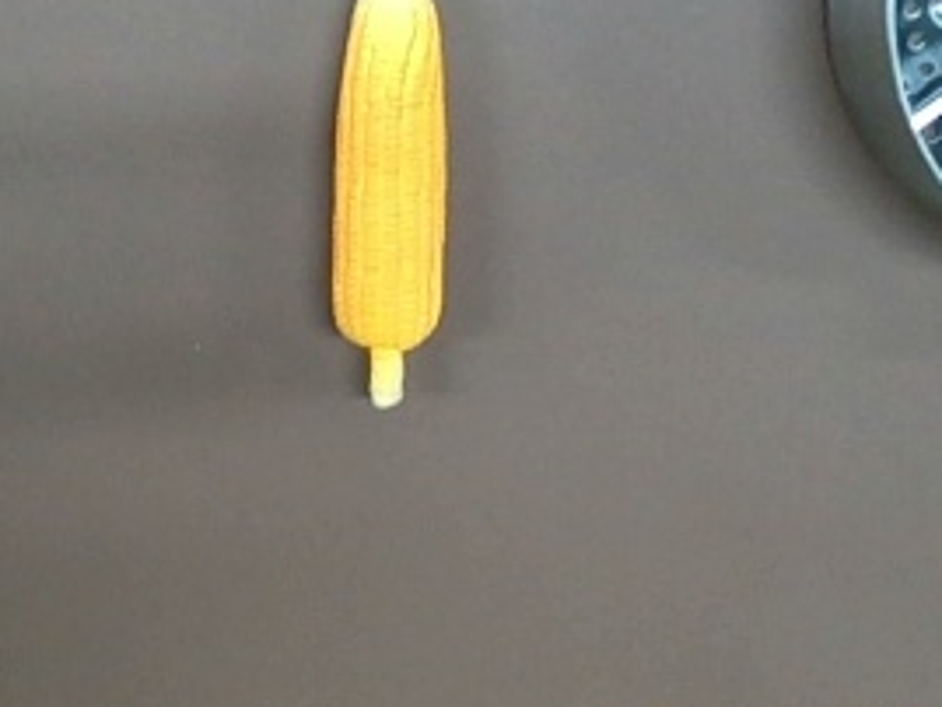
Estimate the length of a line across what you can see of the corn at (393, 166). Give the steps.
Physical size ≈ 4.7 cm
Endpoints: (335, 164), (447, 168)
Size in the image = √((447 - 335)² + (168 - 164)²) = 112 px
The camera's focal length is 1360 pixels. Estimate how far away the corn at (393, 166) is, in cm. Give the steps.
Distance = focal length × physical size / size in the image = 1360 × 4.7 / 112 = 57.1 cm
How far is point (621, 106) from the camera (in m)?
0.599
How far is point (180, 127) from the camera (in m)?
0.607
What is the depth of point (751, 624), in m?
0.656
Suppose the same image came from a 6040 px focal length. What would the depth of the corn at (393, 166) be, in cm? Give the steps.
Distance = focal length × physical size / size in the image = 6040 × 4.7 / 112 = 253.5 cm
